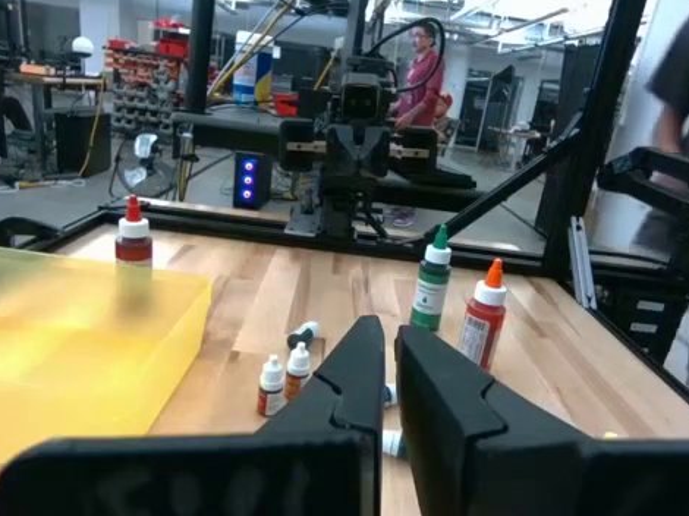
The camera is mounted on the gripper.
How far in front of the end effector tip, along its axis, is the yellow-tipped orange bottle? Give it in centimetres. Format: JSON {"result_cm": 23.0}
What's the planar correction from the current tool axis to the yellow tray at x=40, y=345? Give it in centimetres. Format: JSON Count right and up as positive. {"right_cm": -23.7, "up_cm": -12.2}
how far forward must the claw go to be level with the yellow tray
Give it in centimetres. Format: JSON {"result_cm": 20.2}
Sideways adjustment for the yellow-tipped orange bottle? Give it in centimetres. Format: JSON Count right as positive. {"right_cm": 9.1}
